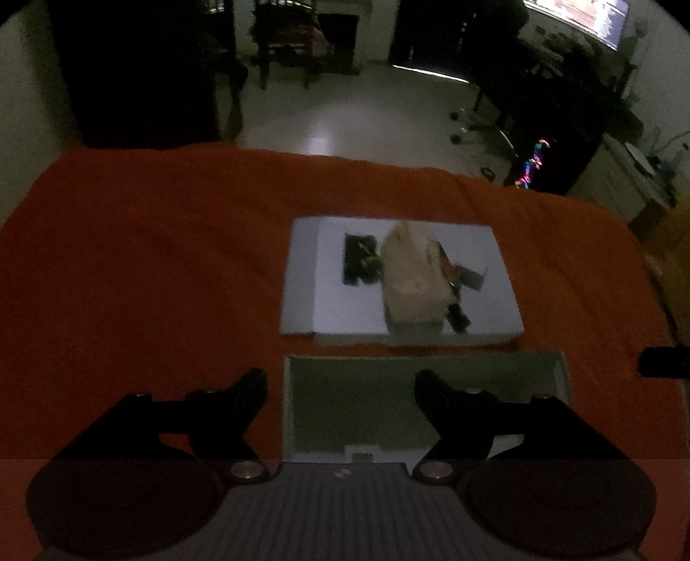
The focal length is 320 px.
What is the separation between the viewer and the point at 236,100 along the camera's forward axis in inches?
54.54

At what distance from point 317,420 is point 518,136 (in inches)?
76.85

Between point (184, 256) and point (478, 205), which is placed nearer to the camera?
point (184, 256)

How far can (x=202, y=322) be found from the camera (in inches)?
18.29

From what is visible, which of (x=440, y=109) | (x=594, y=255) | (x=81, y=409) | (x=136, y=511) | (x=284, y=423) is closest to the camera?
(x=136, y=511)

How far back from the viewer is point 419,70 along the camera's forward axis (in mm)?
2300

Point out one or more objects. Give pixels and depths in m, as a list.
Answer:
- flat white lid (301, 276): 0.519 m

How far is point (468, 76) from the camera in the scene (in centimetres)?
227.2

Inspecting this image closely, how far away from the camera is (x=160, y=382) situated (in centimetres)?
40.8

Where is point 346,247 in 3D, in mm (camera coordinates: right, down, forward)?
(6, -90, 532)

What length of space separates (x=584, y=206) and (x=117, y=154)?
1345 millimetres

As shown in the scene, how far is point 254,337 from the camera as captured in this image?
46.2cm

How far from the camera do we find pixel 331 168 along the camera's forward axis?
2.215 feet

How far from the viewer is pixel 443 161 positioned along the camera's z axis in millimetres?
1521

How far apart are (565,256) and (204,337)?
76.5 cm

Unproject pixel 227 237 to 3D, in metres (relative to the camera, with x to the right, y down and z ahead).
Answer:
(-0.208, -0.116, 0.550)

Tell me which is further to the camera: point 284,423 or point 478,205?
point 478,205

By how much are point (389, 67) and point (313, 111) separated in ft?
3.973
